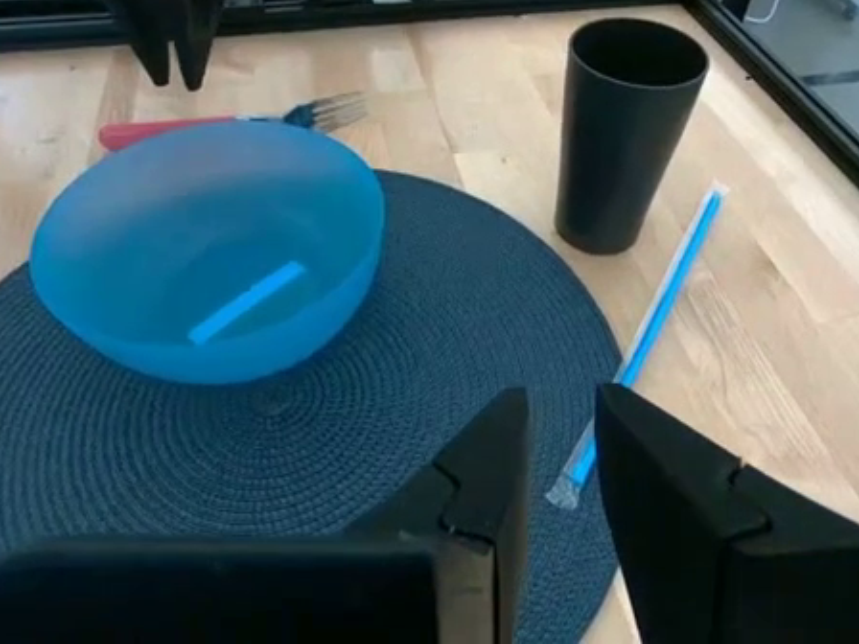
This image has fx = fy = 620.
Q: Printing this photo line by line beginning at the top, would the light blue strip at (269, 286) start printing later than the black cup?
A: yes
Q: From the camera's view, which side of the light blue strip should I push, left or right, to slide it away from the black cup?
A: right
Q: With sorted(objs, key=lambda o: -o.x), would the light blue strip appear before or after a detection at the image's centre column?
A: after
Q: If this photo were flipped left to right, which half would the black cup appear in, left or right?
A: left
